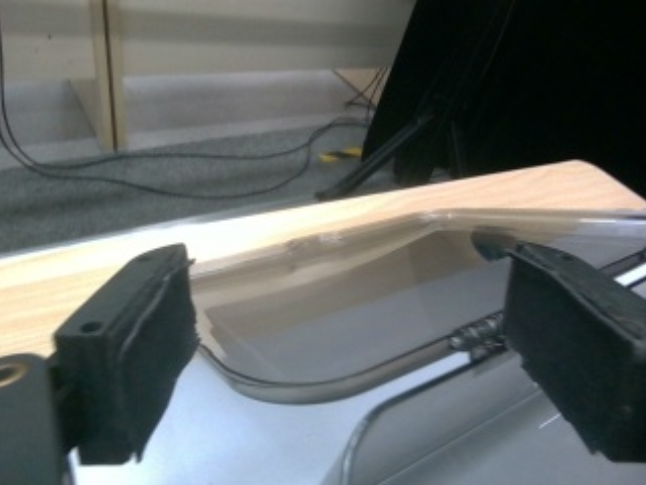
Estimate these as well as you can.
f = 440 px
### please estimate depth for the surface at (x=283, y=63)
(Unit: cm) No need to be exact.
141 cm.

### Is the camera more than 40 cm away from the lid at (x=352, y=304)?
No.

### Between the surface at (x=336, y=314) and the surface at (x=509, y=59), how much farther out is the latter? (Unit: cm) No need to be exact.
99 cm.

